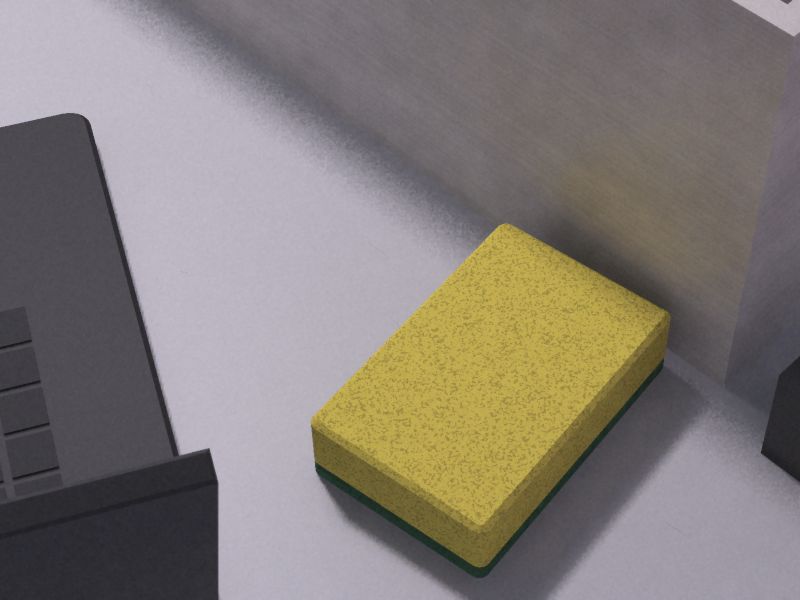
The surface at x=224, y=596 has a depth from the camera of 24 inches.
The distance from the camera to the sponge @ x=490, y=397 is 24 inches.
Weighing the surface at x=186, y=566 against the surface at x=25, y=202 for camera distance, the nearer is the surface at x=186, y=566.
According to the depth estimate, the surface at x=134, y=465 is 25 inches from the camera.
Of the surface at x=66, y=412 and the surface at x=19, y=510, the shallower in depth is the surface at x=19, y=510.
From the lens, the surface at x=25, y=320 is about 26 inches away.
